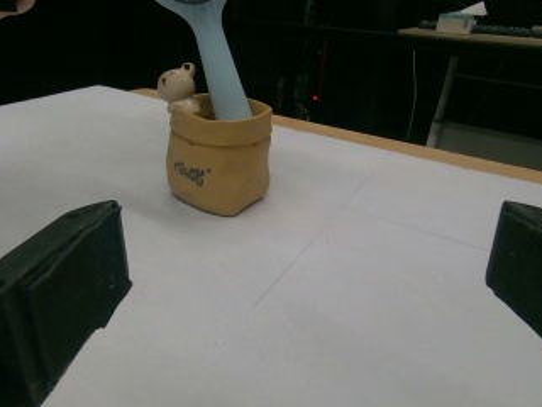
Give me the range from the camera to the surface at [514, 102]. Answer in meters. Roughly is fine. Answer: 1.44
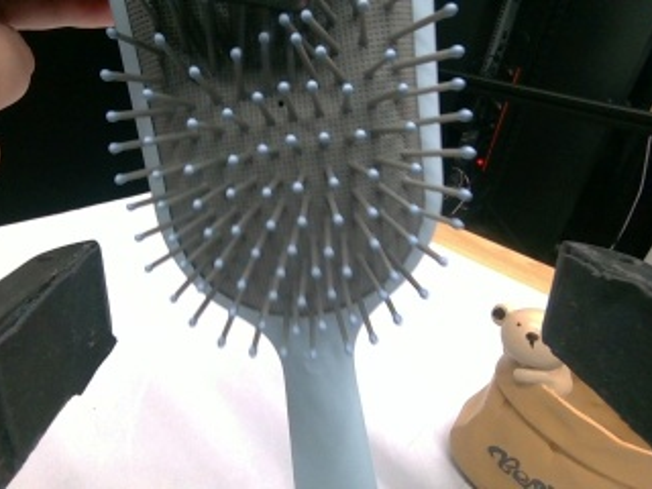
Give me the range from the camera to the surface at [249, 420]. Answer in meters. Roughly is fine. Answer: 0.24
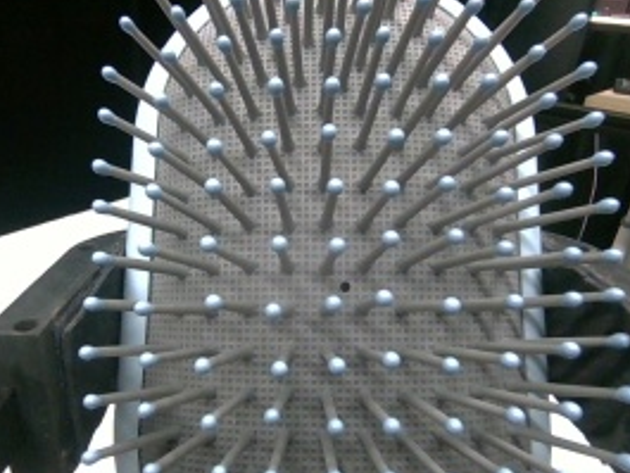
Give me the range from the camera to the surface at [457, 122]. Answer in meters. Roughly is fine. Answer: 0.09
